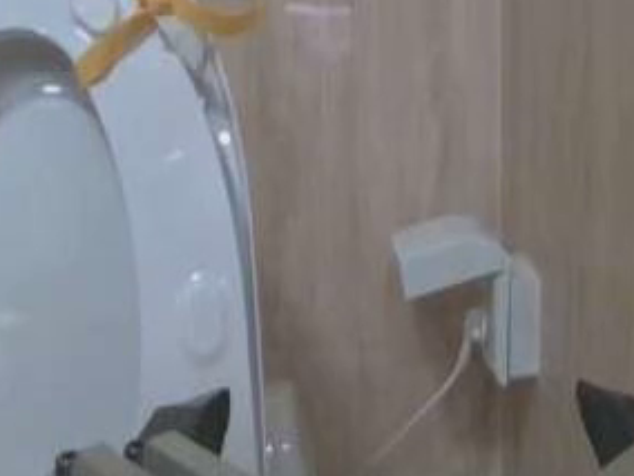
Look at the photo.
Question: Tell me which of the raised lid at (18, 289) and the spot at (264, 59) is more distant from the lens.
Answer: spot at (264, 59)

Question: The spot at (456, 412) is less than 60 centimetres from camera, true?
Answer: No

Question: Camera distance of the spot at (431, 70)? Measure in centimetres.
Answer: 87.0

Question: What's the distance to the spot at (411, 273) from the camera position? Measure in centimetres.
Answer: 76.1

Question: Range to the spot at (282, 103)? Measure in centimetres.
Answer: 86.9

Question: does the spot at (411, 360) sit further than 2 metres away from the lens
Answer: No

